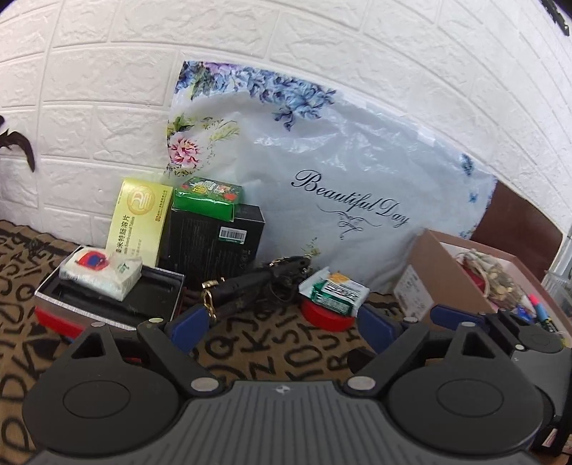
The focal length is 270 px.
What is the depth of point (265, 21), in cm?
21.7
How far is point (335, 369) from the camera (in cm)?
24.8
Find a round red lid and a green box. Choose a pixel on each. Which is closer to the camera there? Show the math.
Round red lid: at (327, 317), depth ≈ 29.5 cm
Green box: at (207, 197), depth ≈ 25.2 cm
Compare the depths: 25.2 < 29.5
Closer: green box
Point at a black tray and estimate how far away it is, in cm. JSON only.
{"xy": [107, 304], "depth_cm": 18.8}
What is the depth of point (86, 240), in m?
0.313
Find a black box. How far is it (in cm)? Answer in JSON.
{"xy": [215, 247], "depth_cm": 28.2}
